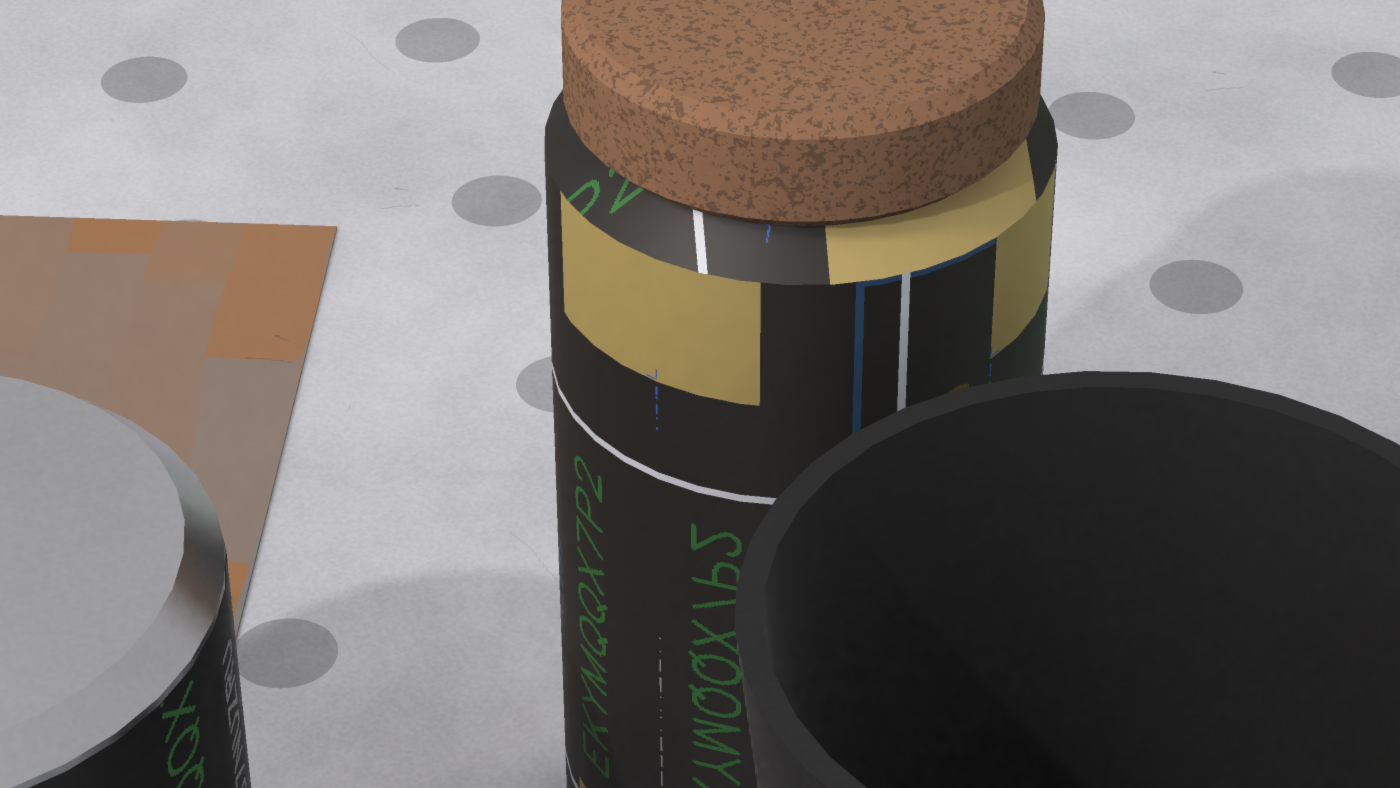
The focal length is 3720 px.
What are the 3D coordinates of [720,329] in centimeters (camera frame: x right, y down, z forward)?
(0.2, -0.7, 42.7)

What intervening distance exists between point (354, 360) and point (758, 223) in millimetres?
198

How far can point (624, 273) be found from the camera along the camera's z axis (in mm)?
430

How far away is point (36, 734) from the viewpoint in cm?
37.6

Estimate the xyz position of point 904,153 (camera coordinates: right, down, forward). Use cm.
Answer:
(2.3, -2.7, 41.6)

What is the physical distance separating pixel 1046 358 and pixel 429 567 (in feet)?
0.36

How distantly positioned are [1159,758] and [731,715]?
0.181 ft

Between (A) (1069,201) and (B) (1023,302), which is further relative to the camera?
(A) (1069,201)

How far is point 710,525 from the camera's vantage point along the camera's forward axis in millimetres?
445

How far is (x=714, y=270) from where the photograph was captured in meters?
0.42

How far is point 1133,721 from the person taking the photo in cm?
43.8

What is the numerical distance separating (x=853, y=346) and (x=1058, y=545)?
33mm

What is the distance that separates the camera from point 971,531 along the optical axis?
422 mm

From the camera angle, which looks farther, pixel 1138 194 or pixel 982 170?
pixel 1138 194

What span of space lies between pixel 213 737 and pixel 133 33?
0.31 meters

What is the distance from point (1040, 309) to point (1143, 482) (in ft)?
0.12

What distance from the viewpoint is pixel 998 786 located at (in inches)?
17.39

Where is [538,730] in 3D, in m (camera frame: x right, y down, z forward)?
(-0.023, 0.049, 0.538)

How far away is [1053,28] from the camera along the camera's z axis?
27.17 inches

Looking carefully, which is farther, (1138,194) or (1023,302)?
(1138,194)

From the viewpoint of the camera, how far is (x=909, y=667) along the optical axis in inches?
16.76
